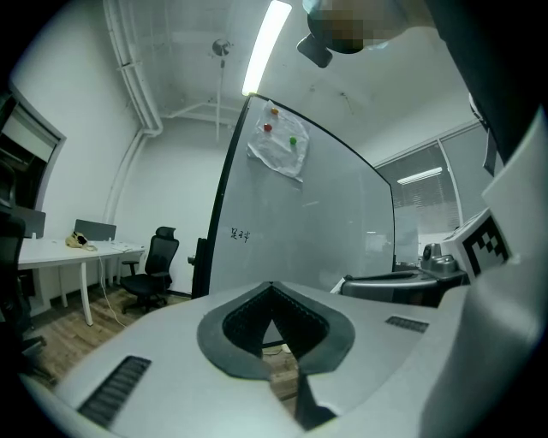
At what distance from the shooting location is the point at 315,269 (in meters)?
0.412

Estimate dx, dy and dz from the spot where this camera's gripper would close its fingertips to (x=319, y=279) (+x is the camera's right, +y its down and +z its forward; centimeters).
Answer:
(15.7, 15.6, 30.6)

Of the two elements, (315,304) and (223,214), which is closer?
(315,304)

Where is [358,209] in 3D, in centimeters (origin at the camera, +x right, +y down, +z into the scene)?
(41.6, -5.2, 56.3)

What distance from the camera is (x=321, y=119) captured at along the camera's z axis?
2.091 m

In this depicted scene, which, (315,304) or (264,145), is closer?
(315,304)

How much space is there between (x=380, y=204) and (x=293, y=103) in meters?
2.329

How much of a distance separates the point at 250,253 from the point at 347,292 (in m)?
0.248

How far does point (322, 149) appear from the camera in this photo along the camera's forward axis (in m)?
0.494

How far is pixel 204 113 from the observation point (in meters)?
1.903

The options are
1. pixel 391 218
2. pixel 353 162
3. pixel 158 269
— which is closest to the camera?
pixel 353 162

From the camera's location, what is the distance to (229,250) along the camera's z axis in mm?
306

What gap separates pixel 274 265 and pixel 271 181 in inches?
9.57

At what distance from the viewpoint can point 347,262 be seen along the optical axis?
1.611 ft

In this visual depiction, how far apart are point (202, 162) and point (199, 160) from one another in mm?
59

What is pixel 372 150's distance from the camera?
1.598m

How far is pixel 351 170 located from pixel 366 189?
0.164m

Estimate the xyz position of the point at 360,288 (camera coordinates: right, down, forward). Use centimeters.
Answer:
(9.5, 7.5, 11.5)

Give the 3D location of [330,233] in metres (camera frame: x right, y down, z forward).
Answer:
(0.218, 0.050, 0.460)

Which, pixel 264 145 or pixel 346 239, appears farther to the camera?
pixel 346 239

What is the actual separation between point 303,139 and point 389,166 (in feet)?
5.983

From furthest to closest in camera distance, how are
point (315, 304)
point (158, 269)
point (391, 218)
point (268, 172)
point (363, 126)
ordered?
point (363, 126) > point (158, 269) > point (391, 218) > point (268, 172) > point (315, 304)

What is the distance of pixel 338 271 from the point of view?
0.462m

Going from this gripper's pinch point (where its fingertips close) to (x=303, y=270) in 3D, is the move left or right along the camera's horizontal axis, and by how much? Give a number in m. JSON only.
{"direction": "right", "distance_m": 0.090}

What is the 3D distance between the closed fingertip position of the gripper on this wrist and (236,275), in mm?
236

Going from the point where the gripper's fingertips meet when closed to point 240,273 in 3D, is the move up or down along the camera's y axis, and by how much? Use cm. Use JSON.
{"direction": "down", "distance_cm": 8.3}

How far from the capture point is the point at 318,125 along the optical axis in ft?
1.689
